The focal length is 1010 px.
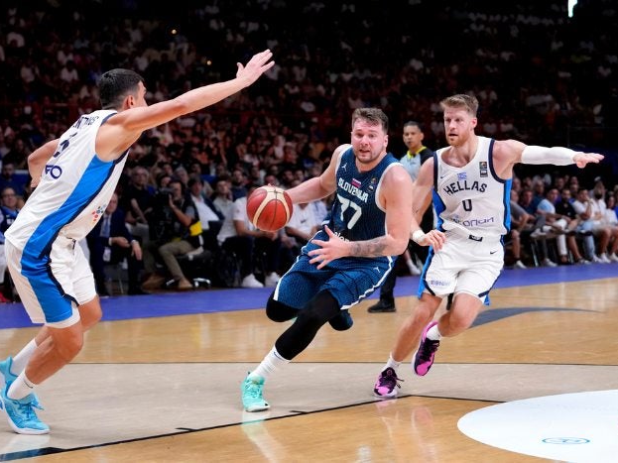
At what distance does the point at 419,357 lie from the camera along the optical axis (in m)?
6.17

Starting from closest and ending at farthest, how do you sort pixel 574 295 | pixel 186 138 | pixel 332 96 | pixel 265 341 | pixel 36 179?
pixel 36 179
pixel 265 341
pixel 574 295
pixel 186 138
pixel 332 96

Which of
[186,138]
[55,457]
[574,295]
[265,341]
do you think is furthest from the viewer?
[186,138]

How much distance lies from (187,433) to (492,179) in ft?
8.35

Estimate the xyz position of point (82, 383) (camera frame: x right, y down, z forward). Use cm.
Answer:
(-145, 97, 646)

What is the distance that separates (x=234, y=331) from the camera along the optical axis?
355 inches

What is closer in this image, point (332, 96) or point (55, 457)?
point (55, 457)

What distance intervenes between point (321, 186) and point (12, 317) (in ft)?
16.6

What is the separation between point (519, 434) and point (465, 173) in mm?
1984

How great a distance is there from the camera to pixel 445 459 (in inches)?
171

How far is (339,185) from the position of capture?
601 cm

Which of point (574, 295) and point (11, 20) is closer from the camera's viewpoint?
point (574, 295)

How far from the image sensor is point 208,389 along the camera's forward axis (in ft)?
20.3

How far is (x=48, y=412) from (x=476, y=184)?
288 cm

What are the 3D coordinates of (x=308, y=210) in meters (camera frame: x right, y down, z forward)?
(-0.01, -0.29, 14.14)

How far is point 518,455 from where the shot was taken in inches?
173

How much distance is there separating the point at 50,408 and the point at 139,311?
5.07m

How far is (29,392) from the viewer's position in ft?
16.8

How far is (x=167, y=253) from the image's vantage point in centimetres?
1274

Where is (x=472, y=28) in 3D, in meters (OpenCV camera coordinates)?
(4.32, -5.37, 26.62)

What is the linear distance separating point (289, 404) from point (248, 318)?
14.2ft

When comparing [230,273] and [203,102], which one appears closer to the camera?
[203,102]

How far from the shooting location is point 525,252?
17560mm
